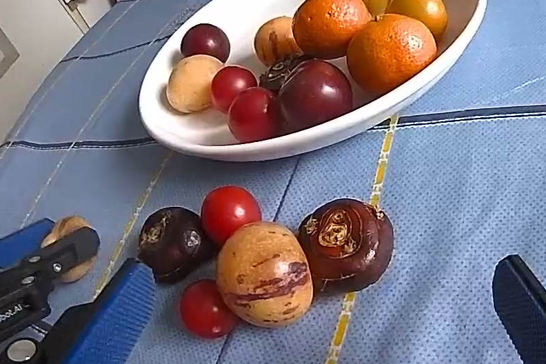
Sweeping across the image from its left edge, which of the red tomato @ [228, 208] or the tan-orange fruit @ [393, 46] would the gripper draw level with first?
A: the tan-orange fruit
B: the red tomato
B: the red tomato
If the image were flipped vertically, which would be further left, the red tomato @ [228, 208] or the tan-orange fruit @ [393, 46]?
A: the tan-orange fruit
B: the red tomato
B: the red tomato
